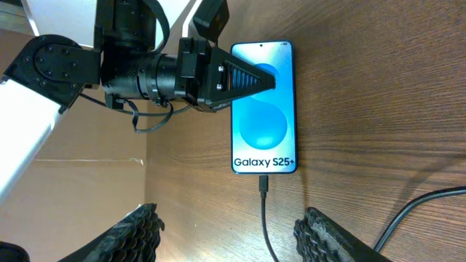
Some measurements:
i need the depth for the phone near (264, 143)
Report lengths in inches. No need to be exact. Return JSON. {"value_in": 11}
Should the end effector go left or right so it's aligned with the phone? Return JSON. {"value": "right"}
